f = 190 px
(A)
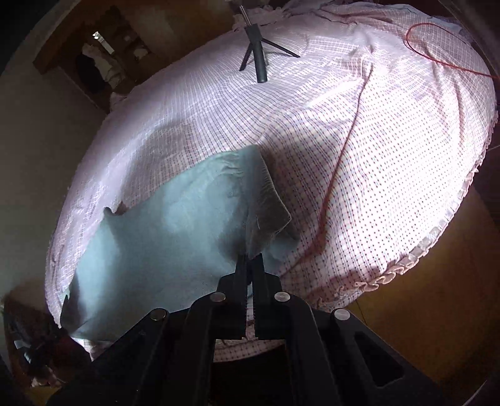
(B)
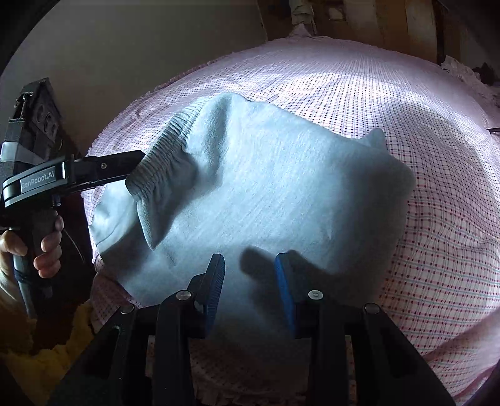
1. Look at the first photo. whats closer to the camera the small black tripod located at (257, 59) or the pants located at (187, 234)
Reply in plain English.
Comparing the small black tripod located at (257, 59) with the pants located at (187, 234), the nearer to the camera is the pants.
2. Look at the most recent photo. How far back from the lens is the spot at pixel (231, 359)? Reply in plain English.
The spot at pixel (231, 359) sits 110 mm from the camera.
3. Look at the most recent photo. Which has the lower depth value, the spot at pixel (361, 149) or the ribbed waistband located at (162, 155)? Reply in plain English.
In the depth comparison of the spot at pixel (361, 149) and the ribbed waistband located at (162, 155), the closer one is the spot at pixel (361, 149).
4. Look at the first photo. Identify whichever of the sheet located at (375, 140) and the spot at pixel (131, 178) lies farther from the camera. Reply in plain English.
Comparing the spot at pixel (131, 178) and the sheet located at (375, 140), the more distant object is the spot at pixel (131, 178).
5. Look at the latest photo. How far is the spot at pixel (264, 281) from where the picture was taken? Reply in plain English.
The distance from the camera to the spot at pixel (264, 281) is 127 mm.
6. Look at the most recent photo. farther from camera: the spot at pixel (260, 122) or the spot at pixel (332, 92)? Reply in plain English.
Between the spot at pixel (260, 122) and the spot at pixel (332, 92), the greater distance from the camera belongs to the spot at pixel (332, 92).
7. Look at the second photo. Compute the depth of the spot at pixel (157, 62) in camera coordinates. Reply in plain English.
The depth of the spot at pixel (157, 62) is 1151 mm.
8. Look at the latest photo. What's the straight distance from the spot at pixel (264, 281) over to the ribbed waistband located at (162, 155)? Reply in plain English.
The vector from the spot at pixel (264, 281) to the ribbed waistband located at (162, 155) has a length of 138 mm.
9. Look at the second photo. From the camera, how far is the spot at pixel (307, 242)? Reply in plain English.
The image puts the spot at pixel (307, 242) at a depth of 119 mm.
